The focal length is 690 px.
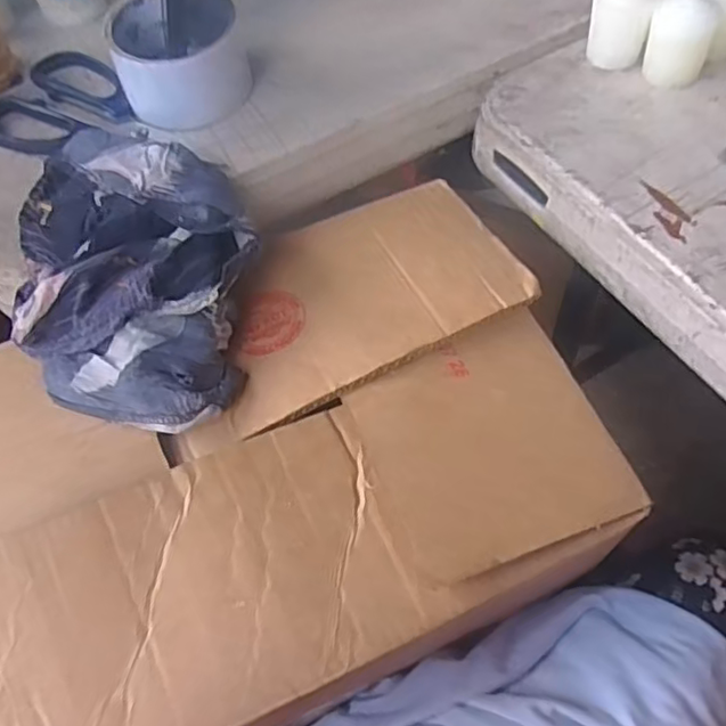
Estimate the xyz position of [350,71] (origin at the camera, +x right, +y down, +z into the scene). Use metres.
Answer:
(-0.009, -0.198, 0.486)

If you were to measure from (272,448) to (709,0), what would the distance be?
1.187 ft

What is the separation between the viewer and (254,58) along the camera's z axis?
19.50 inches

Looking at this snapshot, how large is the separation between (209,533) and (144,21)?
0.346 metres

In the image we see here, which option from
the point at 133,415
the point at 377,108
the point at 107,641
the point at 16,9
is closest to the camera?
the point at 107,641

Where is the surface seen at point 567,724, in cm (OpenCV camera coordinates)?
(11.4, 20.2, 37.2)

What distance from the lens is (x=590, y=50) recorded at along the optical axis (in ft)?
1.543

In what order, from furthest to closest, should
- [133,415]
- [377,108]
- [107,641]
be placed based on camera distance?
1. [377,108]
2. [133,415]
3. [107,641]

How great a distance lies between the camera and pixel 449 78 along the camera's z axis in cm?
47.3

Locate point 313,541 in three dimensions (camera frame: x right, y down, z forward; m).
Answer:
(-0.025, 0.093, 0.350)

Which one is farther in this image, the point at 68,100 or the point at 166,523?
the point at 68,100

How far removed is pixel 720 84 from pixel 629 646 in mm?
351

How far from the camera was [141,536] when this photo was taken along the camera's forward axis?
34.2 cm

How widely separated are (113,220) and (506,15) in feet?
1.062

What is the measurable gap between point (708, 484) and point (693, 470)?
3.1cm

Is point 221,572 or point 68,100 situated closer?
point 221,572

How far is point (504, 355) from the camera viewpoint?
0.400 meters

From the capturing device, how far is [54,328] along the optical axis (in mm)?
381

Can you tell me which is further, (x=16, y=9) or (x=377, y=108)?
(x=16, y=9)

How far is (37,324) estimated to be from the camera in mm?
380

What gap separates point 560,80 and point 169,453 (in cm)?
34.7

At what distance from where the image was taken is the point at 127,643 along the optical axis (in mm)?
322

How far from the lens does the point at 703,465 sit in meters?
1.061
